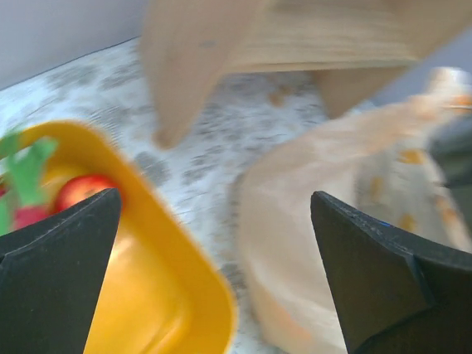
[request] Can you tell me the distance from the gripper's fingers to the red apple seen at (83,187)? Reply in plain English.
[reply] 27.5 cm from the fingertips.
